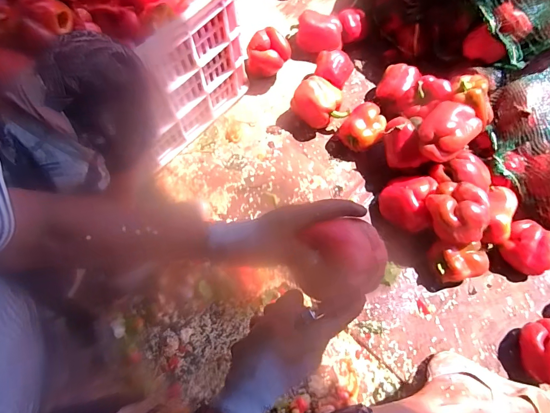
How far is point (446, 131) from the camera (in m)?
0.634
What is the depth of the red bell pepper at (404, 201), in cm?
71.9
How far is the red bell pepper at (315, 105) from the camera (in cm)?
79.9
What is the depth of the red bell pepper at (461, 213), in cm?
64.5
